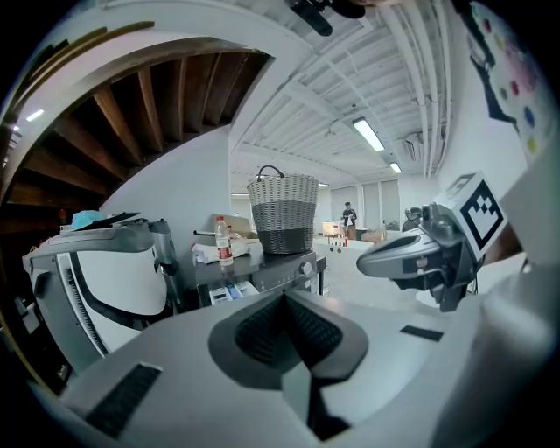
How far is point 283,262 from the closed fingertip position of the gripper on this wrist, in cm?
49.4

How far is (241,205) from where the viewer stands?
506.9cm

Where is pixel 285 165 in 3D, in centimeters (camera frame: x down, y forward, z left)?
(-176.4, 378.7, -15.5)

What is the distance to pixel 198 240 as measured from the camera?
1.65m

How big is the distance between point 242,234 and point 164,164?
4.681 ft

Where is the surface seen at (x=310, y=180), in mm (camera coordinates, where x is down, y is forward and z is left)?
(-228, 663, -155)

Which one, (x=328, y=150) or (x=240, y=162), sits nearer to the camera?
(x=328, y=150)

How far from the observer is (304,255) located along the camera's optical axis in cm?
65.5

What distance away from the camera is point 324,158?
3.44 m

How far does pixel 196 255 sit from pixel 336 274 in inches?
110.34

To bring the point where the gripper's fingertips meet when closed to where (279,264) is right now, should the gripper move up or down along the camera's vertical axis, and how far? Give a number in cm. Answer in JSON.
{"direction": "down", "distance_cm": 12.5}

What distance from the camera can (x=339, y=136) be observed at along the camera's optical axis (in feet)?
7.43

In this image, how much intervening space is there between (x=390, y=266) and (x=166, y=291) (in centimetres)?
100.8

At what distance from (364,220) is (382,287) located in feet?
12.59

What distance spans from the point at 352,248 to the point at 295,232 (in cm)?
224.2

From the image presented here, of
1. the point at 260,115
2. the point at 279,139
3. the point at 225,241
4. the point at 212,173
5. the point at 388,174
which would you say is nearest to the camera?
the point at 225,241

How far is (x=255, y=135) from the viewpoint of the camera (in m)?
2.30

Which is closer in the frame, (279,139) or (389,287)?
(389,287)

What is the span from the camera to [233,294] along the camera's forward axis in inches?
16.80

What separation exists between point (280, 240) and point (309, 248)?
7.04 inches

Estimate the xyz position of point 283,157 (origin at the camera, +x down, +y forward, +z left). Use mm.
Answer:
(-1722, 3166, -64)

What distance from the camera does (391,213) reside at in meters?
4.15

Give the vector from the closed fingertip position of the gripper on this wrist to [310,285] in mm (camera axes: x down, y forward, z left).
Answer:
(278, 549, -151)

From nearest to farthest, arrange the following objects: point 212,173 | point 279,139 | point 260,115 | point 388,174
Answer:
point 260,115
point 212,173
point 279,139
point 388,174

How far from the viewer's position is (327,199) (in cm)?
514.2

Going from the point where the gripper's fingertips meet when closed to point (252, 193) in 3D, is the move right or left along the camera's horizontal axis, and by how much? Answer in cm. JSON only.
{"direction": "left", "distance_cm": 16.7}
